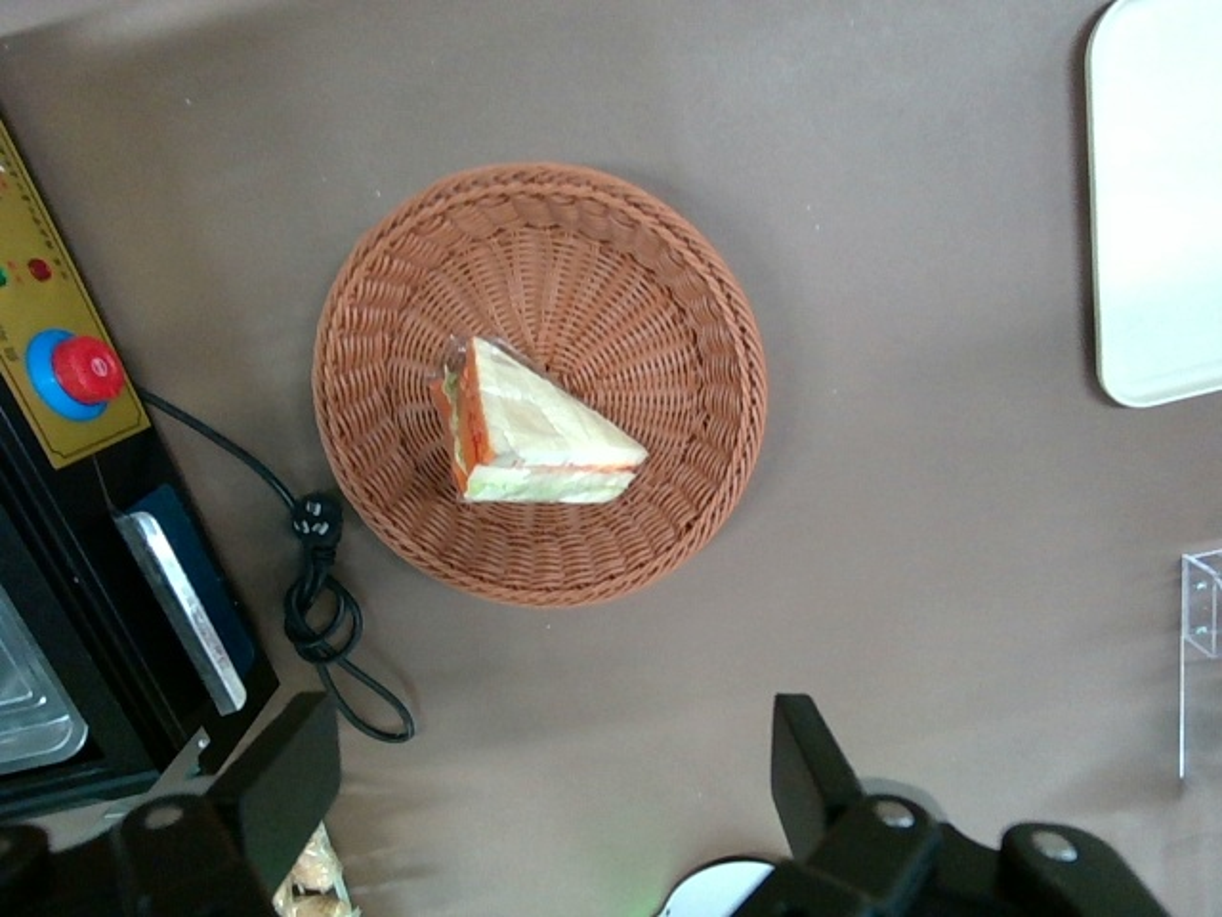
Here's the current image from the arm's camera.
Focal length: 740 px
A snug case is made for the woven basket located at (562, 262) and another for the sandwich. Which case should the gripper reach for to store the sandwich, the smaller box or the bigger box?
The smaller box.
If someone wrote a plus sign in front of their answer for the length of the sandwich minus the length of the woven basket located at (562, 262), did they err?
Yes.
